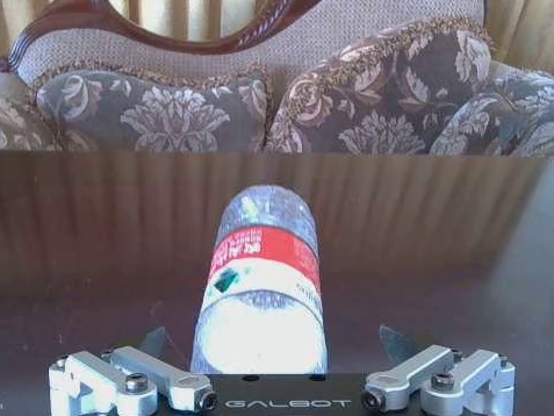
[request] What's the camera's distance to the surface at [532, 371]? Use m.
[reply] 0.274 metres
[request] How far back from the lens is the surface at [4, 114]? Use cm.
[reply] 115.1 centimetres
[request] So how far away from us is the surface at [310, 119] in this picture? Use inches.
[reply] 56.6 inches
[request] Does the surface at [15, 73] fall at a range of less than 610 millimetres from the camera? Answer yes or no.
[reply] no
